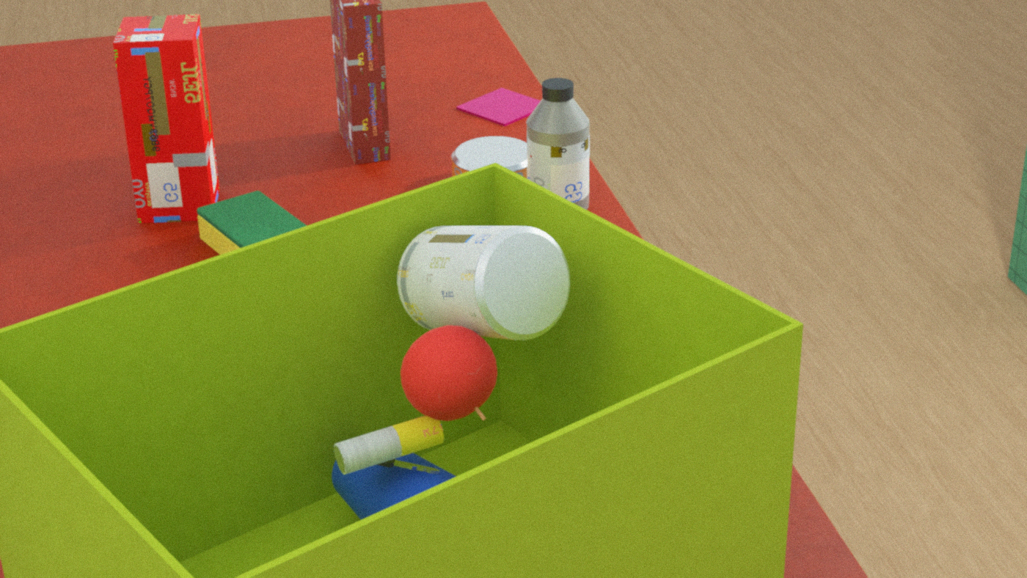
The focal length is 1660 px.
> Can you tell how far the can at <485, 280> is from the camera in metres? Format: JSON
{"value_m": 1.06}
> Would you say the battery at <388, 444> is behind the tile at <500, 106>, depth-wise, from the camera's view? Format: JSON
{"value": false}
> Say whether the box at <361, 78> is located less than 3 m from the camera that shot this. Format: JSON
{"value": true}
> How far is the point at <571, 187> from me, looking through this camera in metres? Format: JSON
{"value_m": 1.59}
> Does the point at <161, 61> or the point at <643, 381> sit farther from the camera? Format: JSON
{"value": "point at <161, 61>"}
